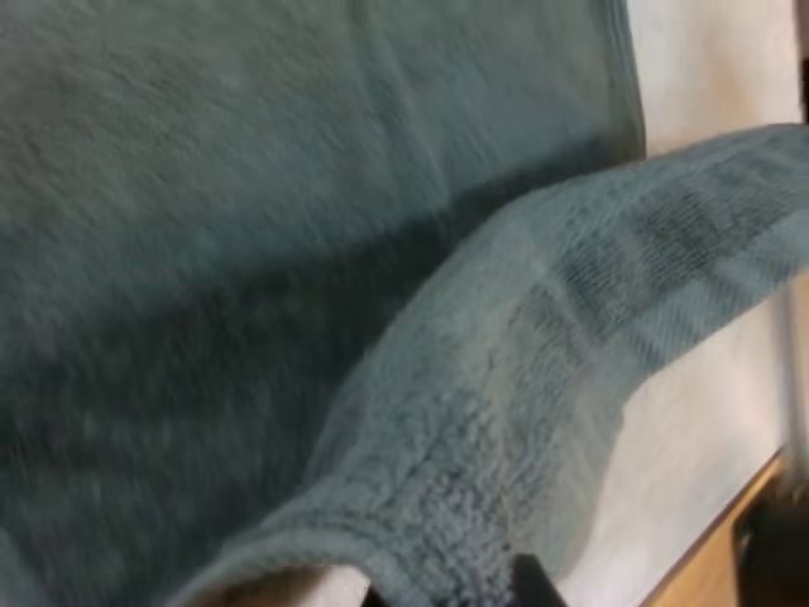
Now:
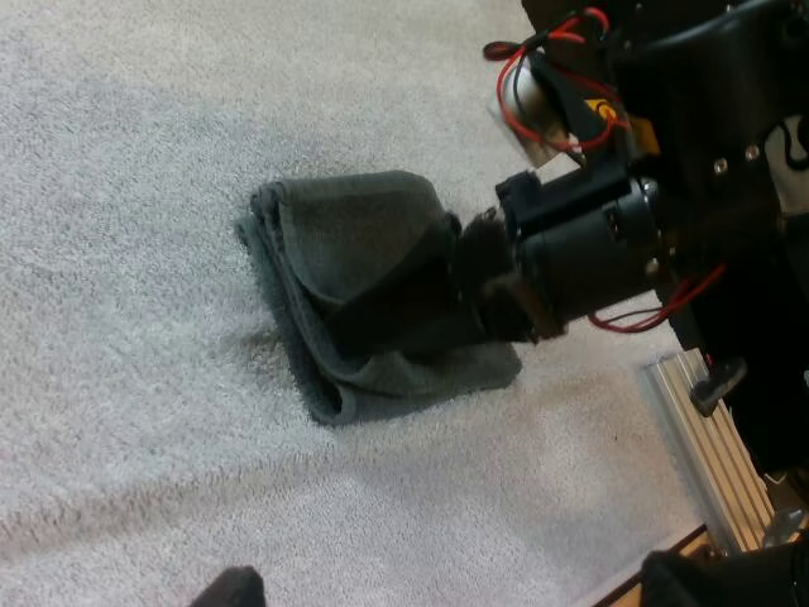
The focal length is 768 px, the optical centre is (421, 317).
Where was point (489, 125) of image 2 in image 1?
out of view
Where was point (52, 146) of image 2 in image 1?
out of view
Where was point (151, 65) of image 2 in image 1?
out of view
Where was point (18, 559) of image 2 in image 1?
out of view
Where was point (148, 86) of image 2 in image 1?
out of view
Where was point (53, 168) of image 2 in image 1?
out of view
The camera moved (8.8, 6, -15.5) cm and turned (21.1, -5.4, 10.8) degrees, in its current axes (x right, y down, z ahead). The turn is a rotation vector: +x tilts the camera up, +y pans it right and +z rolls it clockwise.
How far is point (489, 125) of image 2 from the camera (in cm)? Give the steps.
Match in image 1: out of view, so can't triangulate
Estimated depth ≈ 60.7 cm
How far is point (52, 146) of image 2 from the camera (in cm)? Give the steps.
Match in image 1: out of view, so can't triangulate
Estimated depth ≈ 37.2 cm
